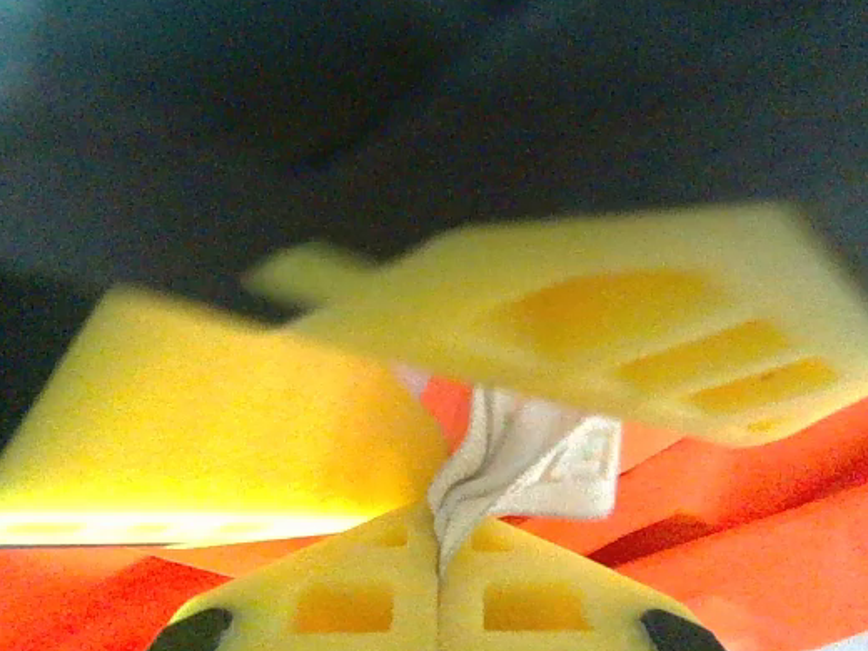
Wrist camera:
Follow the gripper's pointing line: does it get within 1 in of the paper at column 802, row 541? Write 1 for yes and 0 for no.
0
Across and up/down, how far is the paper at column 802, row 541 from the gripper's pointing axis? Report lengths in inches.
right: 2.9, then down: 1.1
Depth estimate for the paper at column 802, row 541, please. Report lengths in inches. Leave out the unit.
5.1
